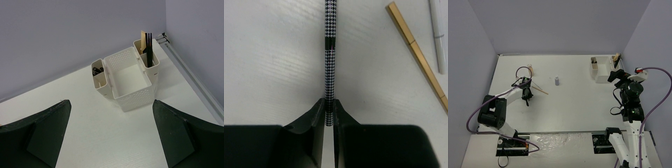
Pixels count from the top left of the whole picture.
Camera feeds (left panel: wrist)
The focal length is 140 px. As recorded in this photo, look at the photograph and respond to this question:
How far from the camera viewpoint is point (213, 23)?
359 millimetres

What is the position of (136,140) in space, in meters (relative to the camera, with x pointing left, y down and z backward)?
(-0.079, 0.175, -0.419)

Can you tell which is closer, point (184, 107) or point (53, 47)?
point (184, 107)

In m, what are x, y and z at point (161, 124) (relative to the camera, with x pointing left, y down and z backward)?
(-0.045, 0.036, -0.121)

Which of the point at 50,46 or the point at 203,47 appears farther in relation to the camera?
the point at 50,46

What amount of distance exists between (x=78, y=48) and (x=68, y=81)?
0.172 m

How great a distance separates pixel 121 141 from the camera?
43.2 cm

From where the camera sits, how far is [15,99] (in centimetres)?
74.9

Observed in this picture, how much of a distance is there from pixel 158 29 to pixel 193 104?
0.400m

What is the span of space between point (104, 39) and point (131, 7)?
17.6 cm

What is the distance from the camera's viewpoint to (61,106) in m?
0.125

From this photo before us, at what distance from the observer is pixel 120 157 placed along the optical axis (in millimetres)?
407

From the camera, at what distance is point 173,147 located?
0.322 ft

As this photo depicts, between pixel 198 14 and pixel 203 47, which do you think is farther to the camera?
pixel 203 47

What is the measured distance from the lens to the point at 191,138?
0.075 meters

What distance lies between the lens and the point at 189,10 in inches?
17.18

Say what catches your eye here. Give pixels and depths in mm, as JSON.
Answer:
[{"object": "metal rail", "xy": [191, 75], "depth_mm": 502}, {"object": "tan stick", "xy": [143, 36], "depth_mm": 439}, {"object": "white compartmented box", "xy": [130, 100], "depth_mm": 430}]

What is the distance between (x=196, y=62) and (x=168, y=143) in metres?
0.494
